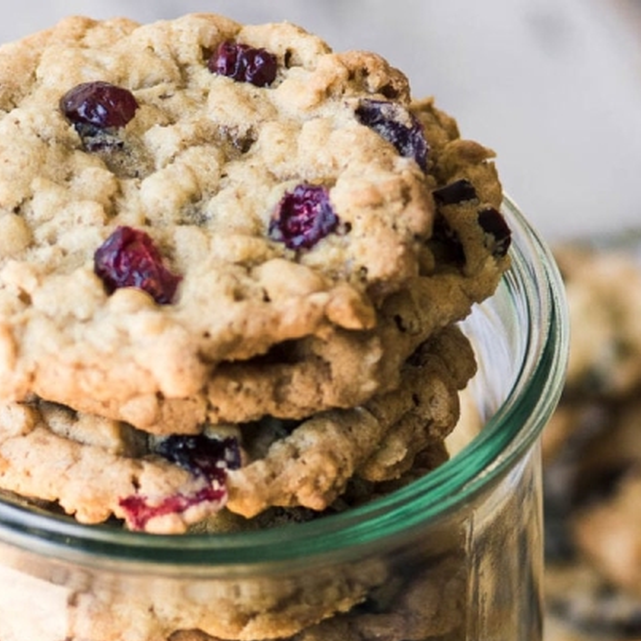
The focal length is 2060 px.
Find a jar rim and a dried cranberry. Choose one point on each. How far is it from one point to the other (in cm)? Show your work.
Jar rim: pixel (182, 549), depth ≈ 25.3 cm
Dried cranberry: pixel (167, 505), depth ≈ 25.6 cm
Offset across the image ≈ 0.6 cm
Depth offset = 25.6 - 25.3 = 0.3 cm
Straight-line distance = sqrt(offset across the image^2 + depth offset^2) = sqrt(0.6^2 + 0.3^2) = 0.7 cm
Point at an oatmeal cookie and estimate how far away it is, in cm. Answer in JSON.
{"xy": [166, 210], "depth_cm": 27.3}
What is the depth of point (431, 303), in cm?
26.8
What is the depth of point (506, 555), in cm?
29.4
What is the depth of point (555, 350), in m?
0.287
